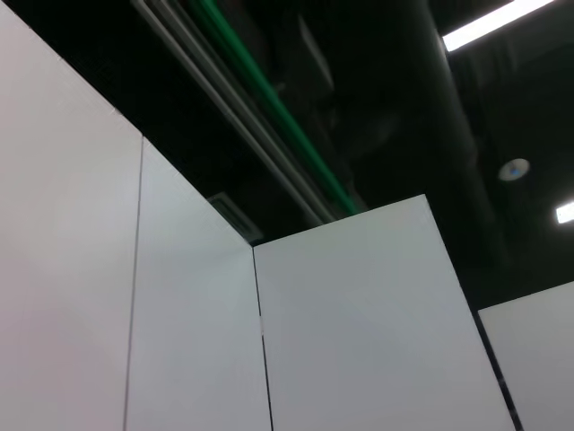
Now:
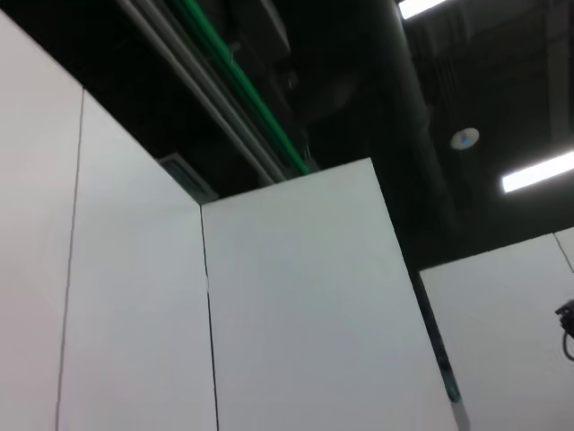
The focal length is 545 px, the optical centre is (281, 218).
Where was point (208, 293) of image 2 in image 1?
[262, 335]
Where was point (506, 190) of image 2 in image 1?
[560, 222]
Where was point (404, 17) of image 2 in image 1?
[449, 50]
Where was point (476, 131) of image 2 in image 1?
[526, 162]
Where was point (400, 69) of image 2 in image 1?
[445, 103]
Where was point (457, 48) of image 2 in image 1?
[503, 79]
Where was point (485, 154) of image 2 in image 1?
[537, 186]
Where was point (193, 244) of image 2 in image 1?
[246, 287]
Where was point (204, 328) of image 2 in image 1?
[259, 373]
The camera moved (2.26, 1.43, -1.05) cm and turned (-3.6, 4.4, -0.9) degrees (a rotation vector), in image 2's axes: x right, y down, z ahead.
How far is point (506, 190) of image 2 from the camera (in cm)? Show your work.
Match in image 1: (560, 222)
Lens distortion: small
With the camera's turn undone = (560, 222) rotated by (3.6, -4.4, 0.9) degrees = (510, 192)
Parallax in x = 510 − 506 = 4 px, too small to triangulate
Estimated depth ≈ 480.7 cm
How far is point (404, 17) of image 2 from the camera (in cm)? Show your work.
Match in image 1: (449, 50)
Lens distortion: small
With the camera's turn undone = (449, 50) rotated by (3.6, -4.4, 0.9) degrees = (410, 18)
Parallax in x = 410 − 404 = 6 px, too small to triangulate
Estimated depth ≈ 342.4 cm
